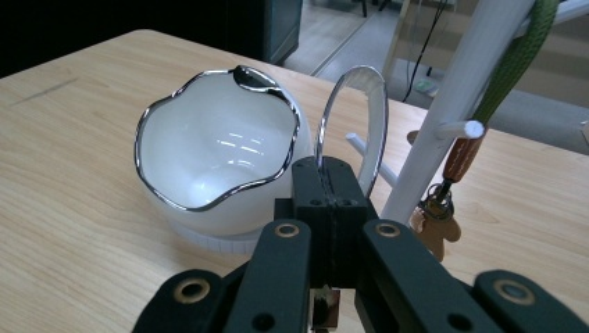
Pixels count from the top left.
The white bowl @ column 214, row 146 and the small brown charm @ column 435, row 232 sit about 7.7 inches from each other.
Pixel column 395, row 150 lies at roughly 14.6 inches from the camera.
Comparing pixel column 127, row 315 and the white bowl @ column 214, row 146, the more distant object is the white bowl @ column 214, row 146.
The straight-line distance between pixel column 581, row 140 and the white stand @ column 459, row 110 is 83.4 inches.
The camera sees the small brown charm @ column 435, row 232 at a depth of 8.5 inches.
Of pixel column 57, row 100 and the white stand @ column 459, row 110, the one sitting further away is pixel column 57, row 100.
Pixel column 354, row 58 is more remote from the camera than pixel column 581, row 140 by 18.9 inches.
